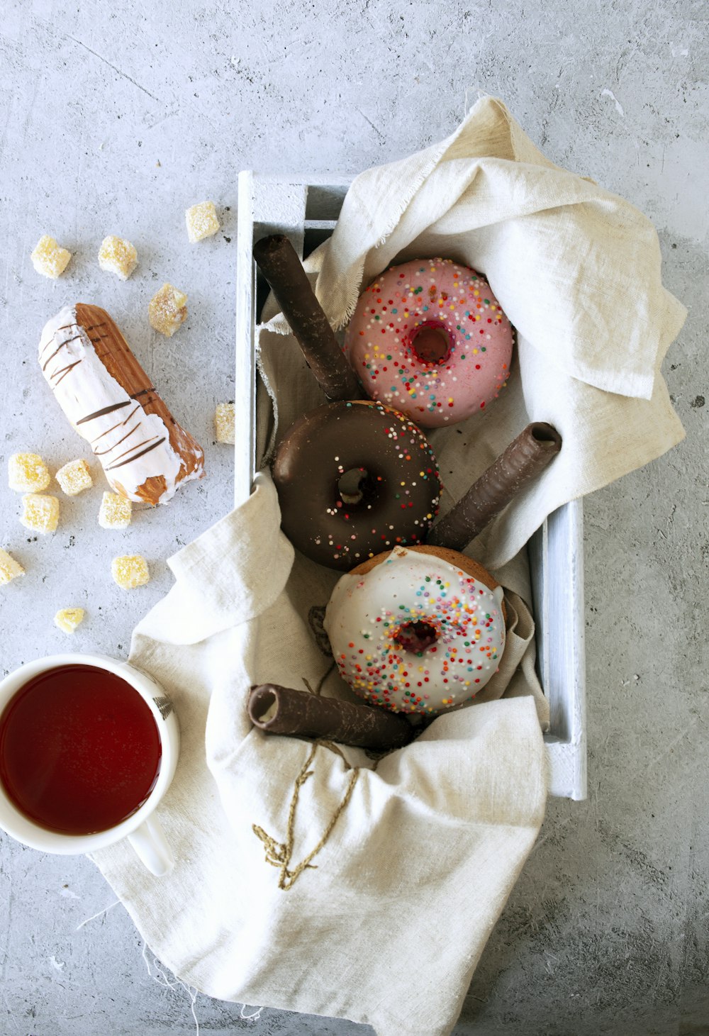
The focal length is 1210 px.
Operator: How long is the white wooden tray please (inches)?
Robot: Somewhere around 13.3 inches.
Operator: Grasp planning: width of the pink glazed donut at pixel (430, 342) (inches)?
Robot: 3.3 inches or so.
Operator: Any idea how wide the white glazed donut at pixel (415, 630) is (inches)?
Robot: Somewhere near 3.4 inches.
